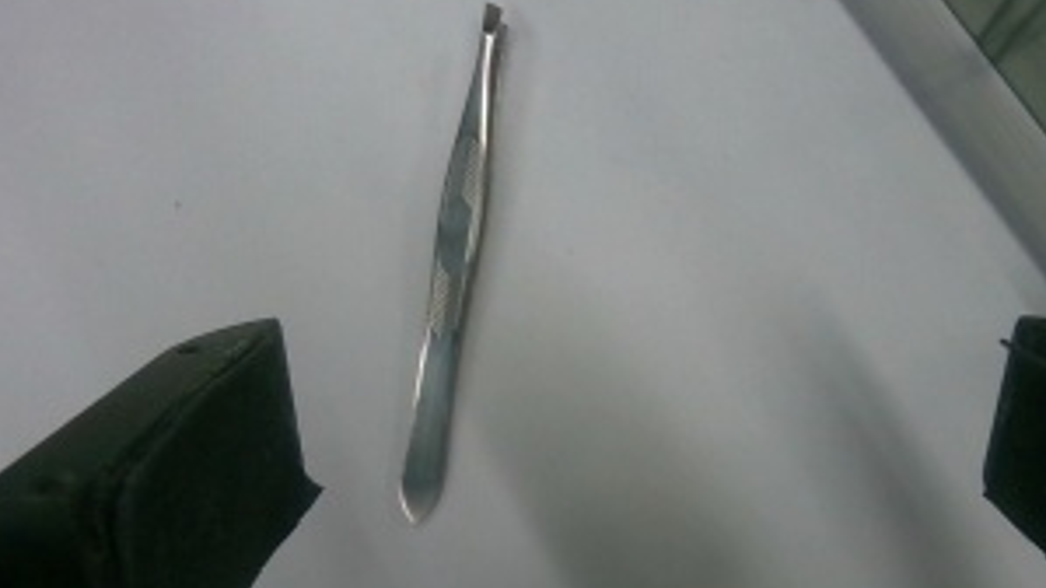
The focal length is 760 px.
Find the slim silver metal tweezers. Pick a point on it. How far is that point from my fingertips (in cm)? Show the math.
Where the fingertips would meet: pixel (646, 411), depth ≈ 11.2 cm
Slim silver metal tweezers: pixel (453, 260), depth ≈ 13.2 cm
Forward = object depth − fingertip depth = 13.2 − 11.2 = 2.0 cm
Right of the fingertips ≈ -3.2 cm
Down from the fingertips ≈ -2.5 cm
Total distance = √(forward² + right² + down²) = √(2.0² + (-3.2)² + (-2.5)²) = 4.5 cm
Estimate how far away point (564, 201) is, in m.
0.133
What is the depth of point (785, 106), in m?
0.130
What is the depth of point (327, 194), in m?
0.136
